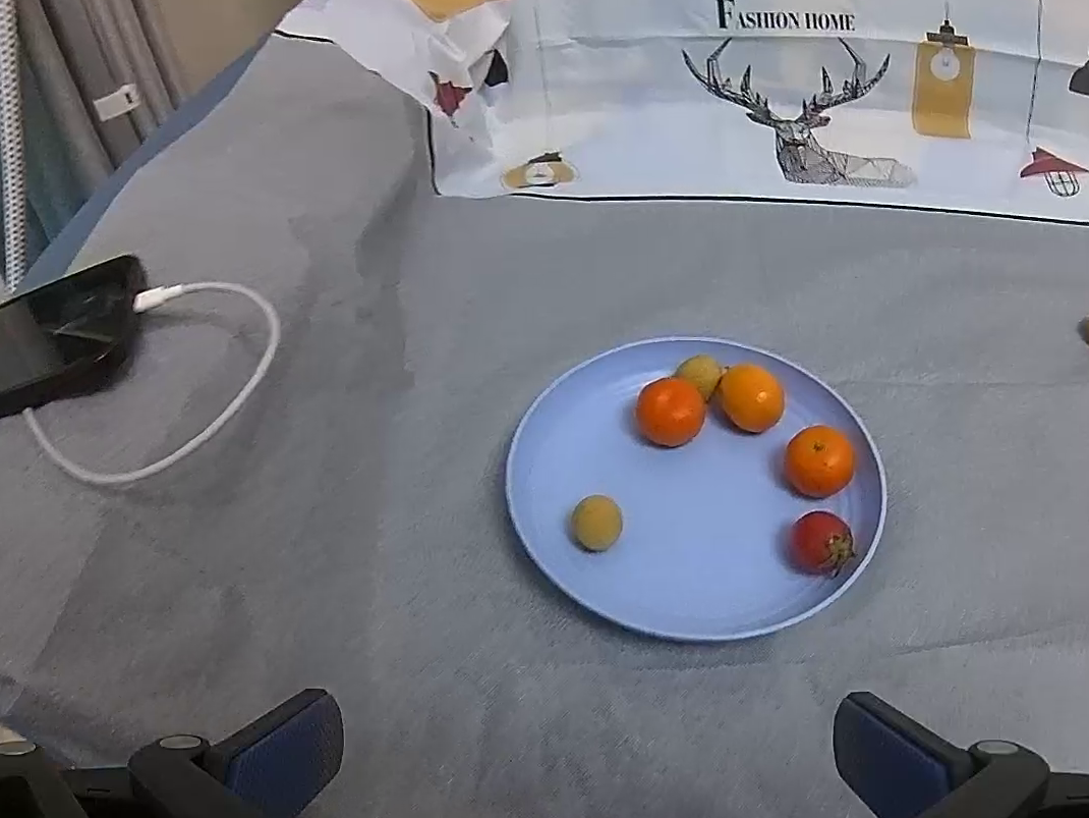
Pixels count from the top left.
Prompt: Drawing a vertical line through the red fruit @ 822,542, how many of the black phone and the red fruit @ 822,542 lie strictly to its left in the picture: one or none?
Response: one

Prompt: If the black phone were turned to face away from the red fruit @ 822,542, which way would it face in the image, right or left?
Response: left

